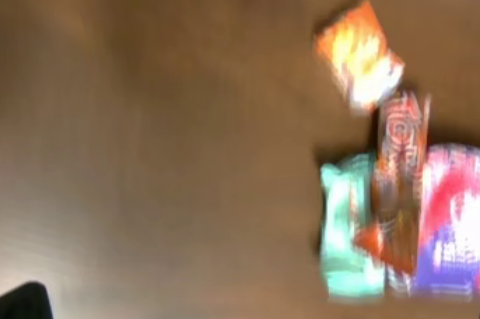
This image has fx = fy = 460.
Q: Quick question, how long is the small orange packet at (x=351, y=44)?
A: 7.9 cm end to end.
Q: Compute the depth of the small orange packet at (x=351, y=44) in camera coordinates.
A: Somewhere near 38.5 cm.
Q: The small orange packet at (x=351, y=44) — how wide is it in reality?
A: Just about 5.1 cm.
